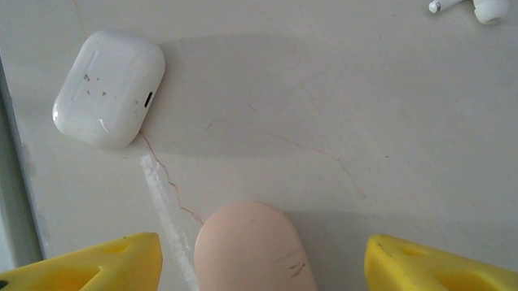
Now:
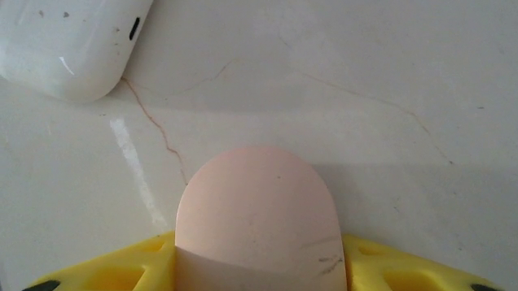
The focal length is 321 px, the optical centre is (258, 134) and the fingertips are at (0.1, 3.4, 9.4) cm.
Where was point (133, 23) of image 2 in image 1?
[147, 96]
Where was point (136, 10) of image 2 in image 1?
[149, 88]
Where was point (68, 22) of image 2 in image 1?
[105, 98]
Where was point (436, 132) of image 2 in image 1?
[355, 174]
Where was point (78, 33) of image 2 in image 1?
[111, 105]
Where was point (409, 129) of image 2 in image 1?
[336, 172]
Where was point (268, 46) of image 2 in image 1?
[240, 110]
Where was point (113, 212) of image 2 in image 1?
[130, 227]
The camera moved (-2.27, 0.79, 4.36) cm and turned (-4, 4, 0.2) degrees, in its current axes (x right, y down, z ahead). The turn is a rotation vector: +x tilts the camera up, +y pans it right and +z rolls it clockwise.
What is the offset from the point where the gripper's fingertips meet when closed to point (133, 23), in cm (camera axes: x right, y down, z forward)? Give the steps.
Same point in image 1: (147, 96)
Lens distortion: small
Without the rotation = (147, 96) rotated by (4, -4, -0.2) degrees = (120, 72)
Disparity in y = 72 - 23 = 49 px
Pixels from centre = 72 - 134 = -62 px
Depth = (focal length * move down - pixels from centre * move ahead) / disparity = (321 * 0.79 - (-62) * 4.36) / 49 = (253.59 - (-270.32)) / 49 = 523.91 / 49 = 10.7 cm
Right of the camera = (x - centre x) * depth / focal length = (133 - 258) * 10.7 / 321 = -4.2 cm
Down from the camera = (y - centre y) * depth / focal length = (23 - 134) * 10.7 / 321 = -3.7 cm
From the fingertips = (right, down, depth) - fingertips = (-4.2, -3.7, 10.7) - (0.1, 3.4, 9.4) = (-4.3, -7.1, 1.3) cm
Between the fingers? no
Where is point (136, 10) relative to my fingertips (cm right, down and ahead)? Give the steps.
Same point in image 1: (149, 88)
Lens distortion: small
Without the rotation = (149, 88) rotated by (4, -4, -0.2) degrees = (122, 64)
Disparity in y = 64 - 10 = 54 px
Pixels from centre = 64 - 134 = -70 px
Depth = (focal length * move down - pixels from centre * move ahead) / disparity = (321 * 0.79 - (-70) * 4.36) / 54 = (253.59 - (-305.2)) / 54 = 558.79 / 54 = 10.3 cm
Right of the camera = (x - centre x) * depth / focal length = (136 - 258) * 10.3 / 321 = -3.9 cm
Down from the camera = (y - centre y) * depth / focal length = (10 - 134) * 10.3 / 321 = -4.0 cm
From the fingertips = (right, down, depth) - fingertips = (-3.9, -4.0, 10.3) - (0.1, 3.4, 9.4) = (-4.0, -7.4, 0.9) cm
Between the fingers? no
